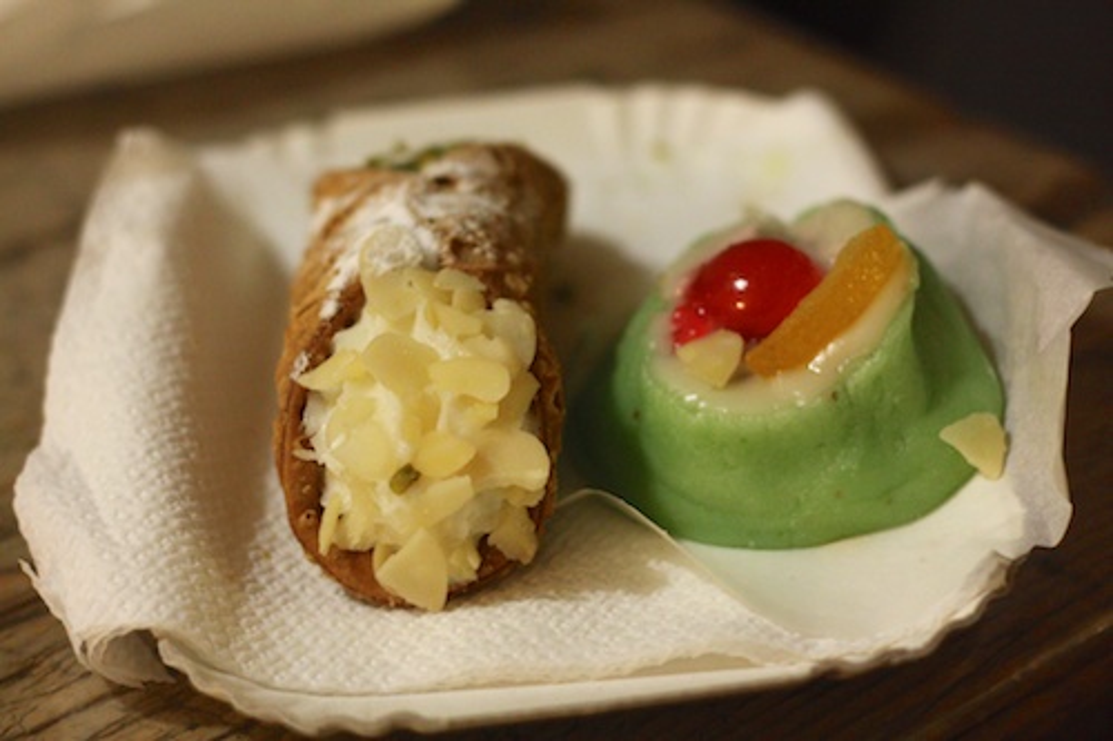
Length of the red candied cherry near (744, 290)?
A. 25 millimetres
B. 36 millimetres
A
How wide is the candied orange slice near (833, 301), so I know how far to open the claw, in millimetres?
8 millimetres
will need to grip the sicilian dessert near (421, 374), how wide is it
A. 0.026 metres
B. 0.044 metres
B
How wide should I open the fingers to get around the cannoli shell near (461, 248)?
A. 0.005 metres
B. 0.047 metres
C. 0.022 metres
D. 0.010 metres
B
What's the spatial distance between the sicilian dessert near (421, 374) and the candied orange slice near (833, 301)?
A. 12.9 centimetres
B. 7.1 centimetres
B
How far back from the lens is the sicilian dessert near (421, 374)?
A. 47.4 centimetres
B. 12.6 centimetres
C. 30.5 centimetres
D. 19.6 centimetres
C
